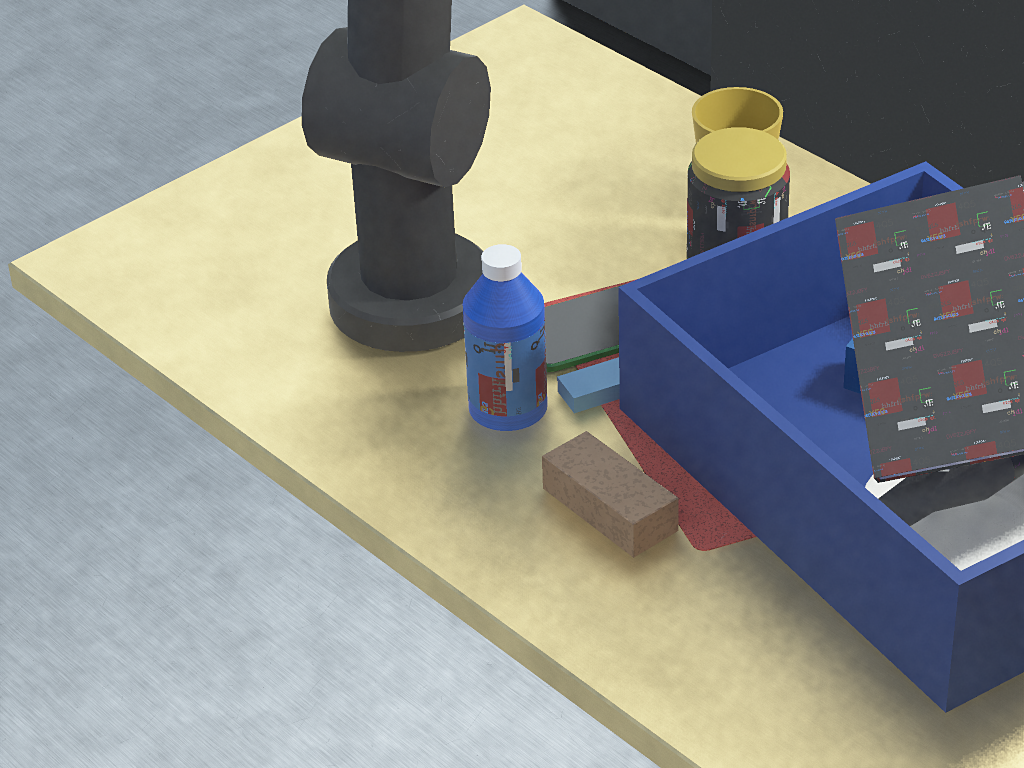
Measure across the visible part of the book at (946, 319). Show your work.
True size ≈ 20.5 cm
Endpoints: (928, 197), (968, 464)
Size in the image = √((968 - 928)² + (464 - 197)²) = 270 px
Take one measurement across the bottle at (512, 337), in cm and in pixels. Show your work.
True size ≈ 6.1 cm
Endpoints: (465, 339), (544, 336)
Size in the image = √((544 - 465)² + (339 - 336)²) = 79 px
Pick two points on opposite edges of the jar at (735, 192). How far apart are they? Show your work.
True size ≈ 8.3 cm
Endpoints: (687, 192), (788, 192)
Size in the image = 788 - 687 = 101 px
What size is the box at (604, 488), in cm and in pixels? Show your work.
True size ≈ 11.2 cm
Endpoints: (552, 450), (667, 536)
Size in the image = √((667 - 552)² + (536 - 450)²) = 144 px
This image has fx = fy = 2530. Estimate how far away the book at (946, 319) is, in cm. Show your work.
Depth = focal length · true size / size in the image = 2530 · 20.5 / 270 = 192.1 cm
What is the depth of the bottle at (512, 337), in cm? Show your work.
Depth = focal length · true size / size in the image = 2530 · 6.1 / 79 = 195.4 cm
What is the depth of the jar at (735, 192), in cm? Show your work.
Depth = focal length · true size / size in the image = 2530 · 8.3 / 101 = 207.9 cm
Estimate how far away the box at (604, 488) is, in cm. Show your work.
Depth = focal length · true size / size in the image = 2530 · 11.2 / 144 = 196.8 cm
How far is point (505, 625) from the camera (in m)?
1.824
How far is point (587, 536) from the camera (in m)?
1.894
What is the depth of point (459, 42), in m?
2.456
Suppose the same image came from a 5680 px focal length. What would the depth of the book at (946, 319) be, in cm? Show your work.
Depth = focal length · true size / size in the image = 5680 · 20.5 / 270 = 431.3 cm
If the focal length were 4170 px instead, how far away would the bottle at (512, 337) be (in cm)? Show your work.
Depth = focal length · true size / size in the image = 4170 · 6.1 / 79 = 322.0 cm
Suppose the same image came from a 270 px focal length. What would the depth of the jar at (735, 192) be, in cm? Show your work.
Depth = focal length · true size / size in the image = 270 · 8.3 / 101 = 22.2 cm
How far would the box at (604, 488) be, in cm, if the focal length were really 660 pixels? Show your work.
Depth = focal length · true size / size in the image = 660 · 11.2 / 144 = 51.3 cm
